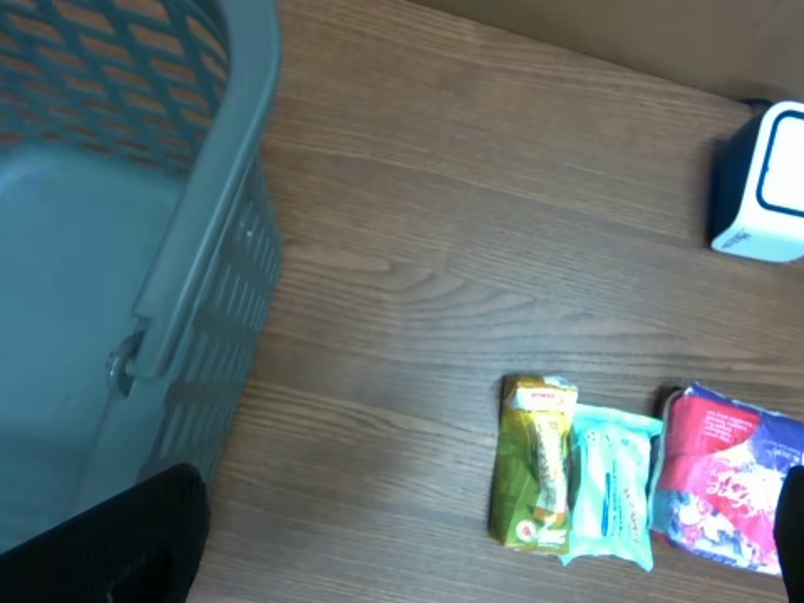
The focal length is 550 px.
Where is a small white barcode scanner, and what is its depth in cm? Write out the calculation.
Pixel: (788, 153)
Edge pixels: (760, 258), (799, 103)
Size in the image = √((799 − 760)² + (258 − 103)²) = 160 px
True size ≈ 13.6 cm
Depth = focal length × true size / size in the image = 550 × 13.6 / 160 = 46.8 cm
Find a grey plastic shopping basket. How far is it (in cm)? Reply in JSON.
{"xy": [114, 240], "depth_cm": 42.5}
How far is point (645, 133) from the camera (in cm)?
53.1
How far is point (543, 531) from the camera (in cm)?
40.6
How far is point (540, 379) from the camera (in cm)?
43.4
